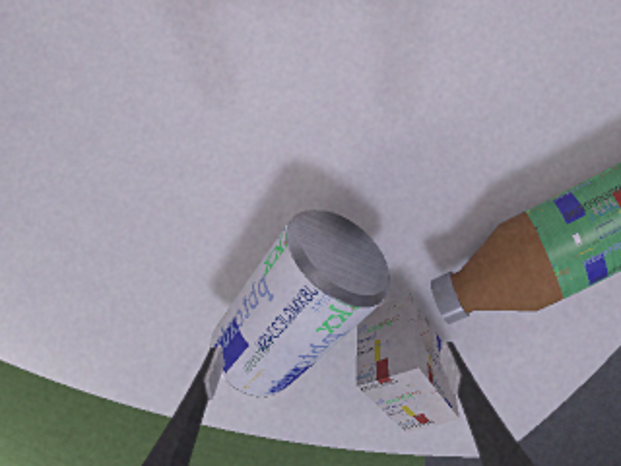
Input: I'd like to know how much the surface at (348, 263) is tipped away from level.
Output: About 90 deg.
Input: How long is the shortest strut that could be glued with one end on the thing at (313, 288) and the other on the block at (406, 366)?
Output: About 2 centimeters.
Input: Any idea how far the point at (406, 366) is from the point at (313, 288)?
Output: About 9 centimeters.
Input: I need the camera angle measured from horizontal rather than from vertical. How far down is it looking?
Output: About 52 deg.
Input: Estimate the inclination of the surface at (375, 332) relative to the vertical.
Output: About 0 deg.
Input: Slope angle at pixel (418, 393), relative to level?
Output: About 0 deg.
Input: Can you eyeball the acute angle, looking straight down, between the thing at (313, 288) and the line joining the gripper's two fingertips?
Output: About 57 deg.
